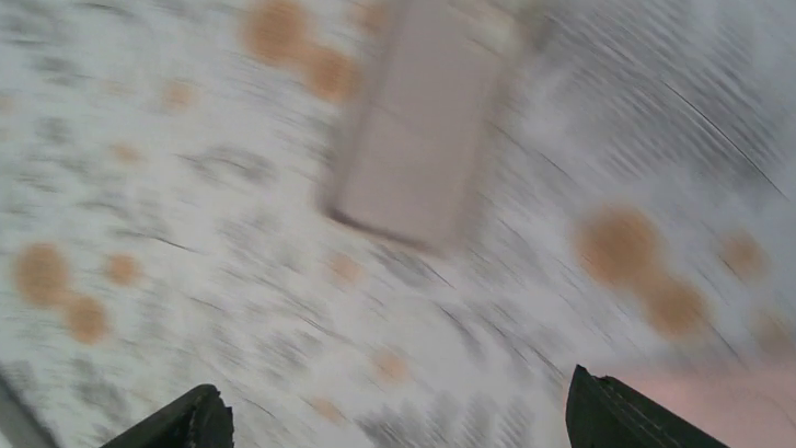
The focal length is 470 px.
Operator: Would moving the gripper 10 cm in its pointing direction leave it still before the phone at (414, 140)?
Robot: yes
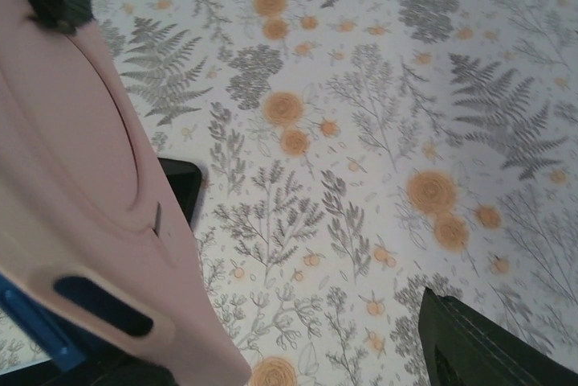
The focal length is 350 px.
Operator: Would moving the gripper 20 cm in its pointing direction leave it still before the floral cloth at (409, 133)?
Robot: yes
